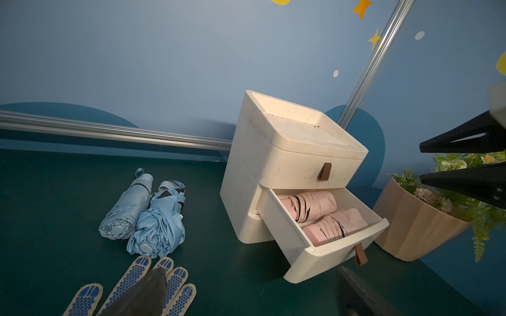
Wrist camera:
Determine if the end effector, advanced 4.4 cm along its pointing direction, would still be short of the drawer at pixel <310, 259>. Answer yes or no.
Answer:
Yes.
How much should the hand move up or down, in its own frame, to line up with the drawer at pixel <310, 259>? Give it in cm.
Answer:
Down: 12.6 cm.
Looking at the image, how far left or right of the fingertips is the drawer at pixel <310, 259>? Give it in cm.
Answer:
Right: 8.4 cm.
